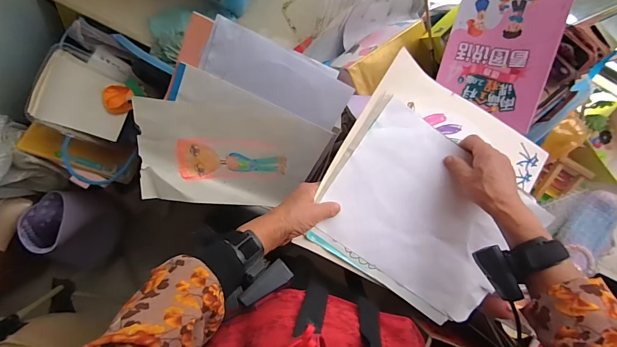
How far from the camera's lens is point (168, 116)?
0.604 metres

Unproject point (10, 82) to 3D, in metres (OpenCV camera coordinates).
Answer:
(-0.656, -0.201, 0.756)

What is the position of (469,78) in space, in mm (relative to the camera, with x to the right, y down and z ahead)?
(312, -184, 665)

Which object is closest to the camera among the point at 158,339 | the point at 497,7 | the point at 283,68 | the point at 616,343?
the point at 158,339

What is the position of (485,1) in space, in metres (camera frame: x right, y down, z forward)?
(0.322, -0.313, 0.625)

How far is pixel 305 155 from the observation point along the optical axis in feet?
2.094

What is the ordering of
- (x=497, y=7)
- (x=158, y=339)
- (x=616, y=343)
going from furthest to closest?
(x=497, y=7) > (x=616, y=343) > (x=158, y=339)

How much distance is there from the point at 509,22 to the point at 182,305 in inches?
27.92

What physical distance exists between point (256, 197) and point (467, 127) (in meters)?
0.402

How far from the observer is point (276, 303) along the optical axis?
1.433 ft

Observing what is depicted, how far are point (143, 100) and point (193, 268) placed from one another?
0.353m

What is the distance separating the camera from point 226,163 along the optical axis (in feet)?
2.165

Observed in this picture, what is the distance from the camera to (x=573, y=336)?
0.360 meters

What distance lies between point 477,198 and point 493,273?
9.9 cm

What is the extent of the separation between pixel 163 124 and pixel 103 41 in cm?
27.5

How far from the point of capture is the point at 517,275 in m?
0.428

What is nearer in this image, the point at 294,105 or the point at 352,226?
the point at 352,226

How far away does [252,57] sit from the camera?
552mm

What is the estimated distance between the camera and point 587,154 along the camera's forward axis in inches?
33.83

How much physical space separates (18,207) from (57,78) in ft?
1.327

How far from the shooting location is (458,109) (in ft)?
1.806

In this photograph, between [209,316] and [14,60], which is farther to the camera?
[14,60]

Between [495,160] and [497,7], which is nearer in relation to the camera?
[495,160]
